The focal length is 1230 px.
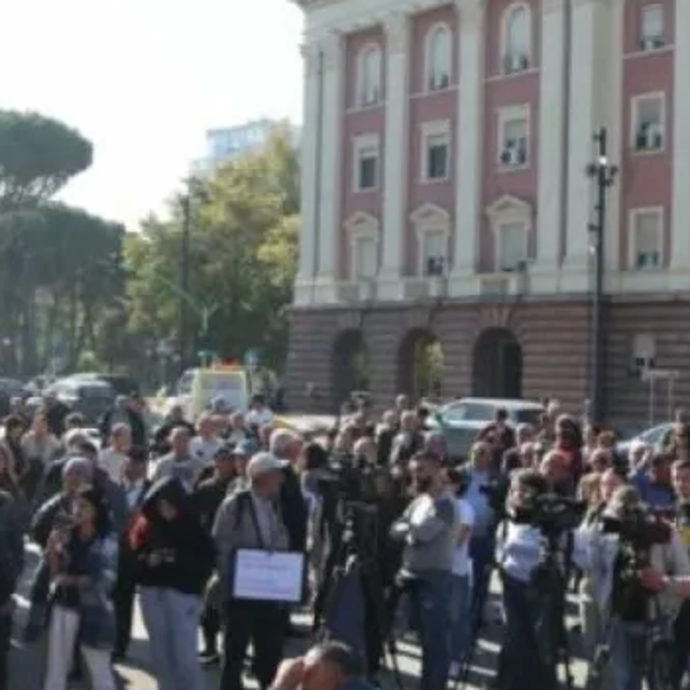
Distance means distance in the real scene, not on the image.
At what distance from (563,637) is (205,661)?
410 centimetres

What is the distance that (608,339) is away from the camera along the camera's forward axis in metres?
39.3

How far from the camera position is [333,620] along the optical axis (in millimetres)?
8460

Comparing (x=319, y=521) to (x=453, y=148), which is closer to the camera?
(x=319, y=521)

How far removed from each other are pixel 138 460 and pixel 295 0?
3972 centimetres

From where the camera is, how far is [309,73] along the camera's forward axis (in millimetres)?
49460

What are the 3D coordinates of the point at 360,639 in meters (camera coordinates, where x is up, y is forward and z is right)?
(-2.05, 8.50, 0.11)

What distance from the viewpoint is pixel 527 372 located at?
40788 millimetres

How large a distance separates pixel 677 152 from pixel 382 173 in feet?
39.9

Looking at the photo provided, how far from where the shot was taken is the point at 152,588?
332 inches

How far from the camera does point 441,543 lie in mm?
9208

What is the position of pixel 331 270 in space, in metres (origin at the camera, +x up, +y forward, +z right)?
(2.88, 47.98, -0.52)

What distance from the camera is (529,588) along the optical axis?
26.3 ft

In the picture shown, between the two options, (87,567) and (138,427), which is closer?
(87,567)

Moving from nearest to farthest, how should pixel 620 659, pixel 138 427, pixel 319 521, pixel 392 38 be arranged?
1. pixel 620 659
2. pixel 319 521
3. pixel 138 427
4. pixel 392 38

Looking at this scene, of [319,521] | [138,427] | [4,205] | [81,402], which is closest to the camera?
[319,521]

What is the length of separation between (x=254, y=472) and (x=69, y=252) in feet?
216

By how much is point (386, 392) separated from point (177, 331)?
1874cm

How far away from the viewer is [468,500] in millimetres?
11279

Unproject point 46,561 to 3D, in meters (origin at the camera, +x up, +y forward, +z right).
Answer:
(-1.49, 8.54, -2.05)

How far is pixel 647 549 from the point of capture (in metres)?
7.14

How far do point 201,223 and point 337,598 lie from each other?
53117 mm

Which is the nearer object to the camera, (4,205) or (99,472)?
(99,472)
